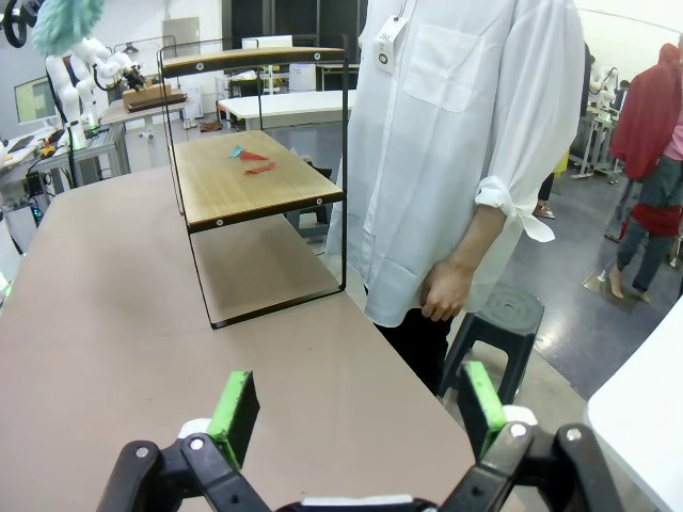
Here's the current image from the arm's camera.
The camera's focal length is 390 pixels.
The camera sees the white coat @ column 470, row 160 at a depth of 0.6m.
As for point column 393, row 64 and point column 631, row 61, the farther away is point column 631, row 61.
Point column 610, row 195 lies at roughly 3.3m from the camera.
The camera is separated from point column 530, row 253 by 2.3m.
Relative to the camera, point column 205, row 205 sits at a depth of 0.5m.
